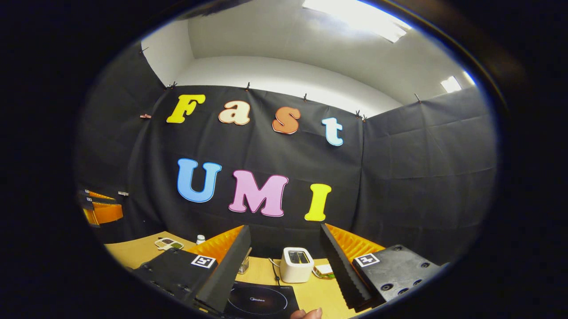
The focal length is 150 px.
The spot at pixel x=395, y=214 is how far from the camera?
Answer: 677 millimeters
Please tell me the depth of the white toaster at x=296, y=264 as seen from the camera.
Answer: 456 millimeters
I want to know how far the spot at pixel x=216, y=76 is from the camera.
Answer: 1232 millimeters
Could you estimate how far the spot at pixel x=191, y=71 is from the camera?
Answer: 1147 millimeters
Give the depth of the spot at pixel x=358, y=177 relative to the camera.
Answer: 1078 millimeters
What depth does the camera see the spot at pixel x=186, y=219 at?
Answer: 767 millimeters
